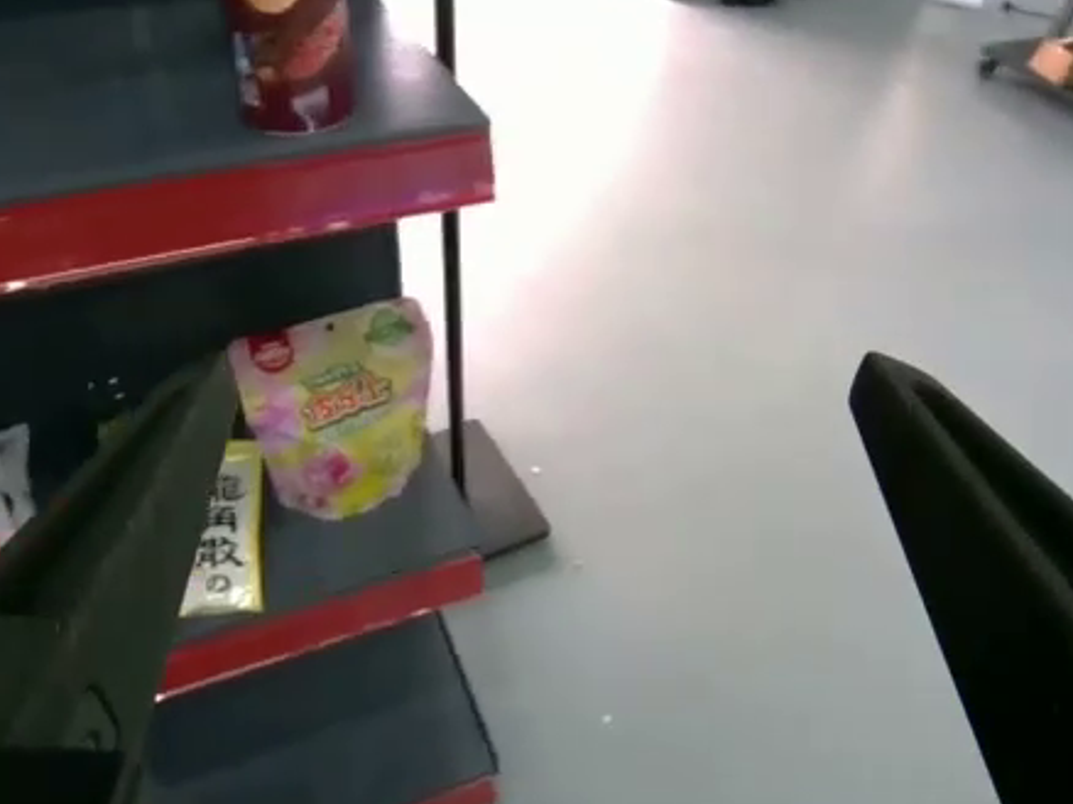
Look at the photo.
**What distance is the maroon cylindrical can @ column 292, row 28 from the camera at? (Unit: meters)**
Around 0.403 m.

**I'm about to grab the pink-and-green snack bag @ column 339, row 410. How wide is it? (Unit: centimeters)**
I'd put it at 15.6 cm.

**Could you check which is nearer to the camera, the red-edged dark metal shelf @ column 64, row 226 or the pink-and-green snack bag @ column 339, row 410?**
The red-edged dark metal shelf is closer to the camera.

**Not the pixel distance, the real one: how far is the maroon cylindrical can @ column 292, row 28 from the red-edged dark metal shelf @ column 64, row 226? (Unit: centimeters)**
roughly 15.0 cm

